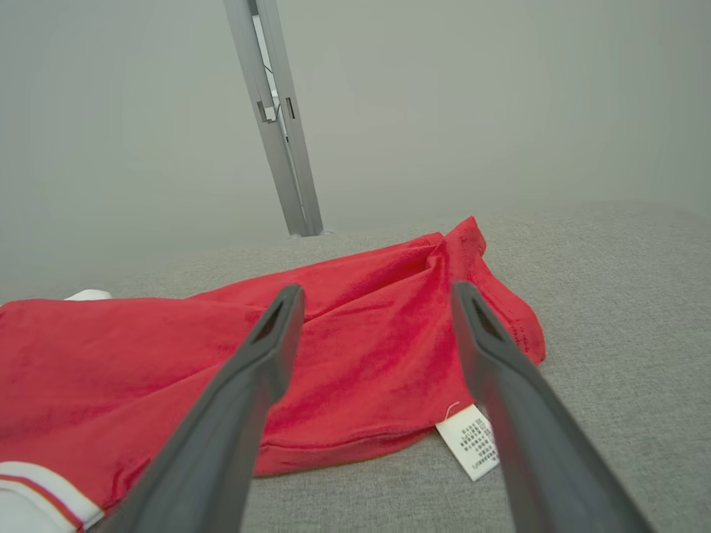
<question>Quick sanity check: the label at (475,440) more than 100mm out from the camera?
A. Yes
B. No</question>
<answer>A. Yes</answer>
<question>Which one is more distant from the lens: the spot at pixel (255,118) or the spot at pixel (58,280)?
A. the spot at pixel (255,118)
B. the spot at pixel (58,280)</question>
<answer>A. the spot at pixel (255,118)</answer>
<question>depth of the spot at pixel (480,353)
A. 143mm
B. 46mm
C. 82mm
D. 252mm</question>
<answer>C. 82mm</answer>
<question>Kindly provide the distance between the spot at pixel (255,118) and the spot at pixel (656,179).
A. 176mm
B. 1625mm
C. 369mm
D. 774mm</question>
<answer>D. 774mm</answer>
<question>camera to the spot at pixel (188,365) distance pls
A. 118mm
B. 535mm
C. 251mm</question>
<answer>C. 251mm</answer>
<question>How far away does the spot at pixel (124,226) sit from the point where this was shot?
A. 779mm
B. 1536mm</question>
<answer>A. 779mm</answer>
<question>camera to the spot at pixel (535,126) distance pls
A. 649mm
B. 1191mm</question>
<answer>A. 649mm</answer>
<question>Measure the spot at pixel (188,365) to the spot at pixel (480,353), straight line.
A. 1088mm
B. 226mm
C. 645mm
D. 382mm</question>
<answer>B. 226mm</answer>
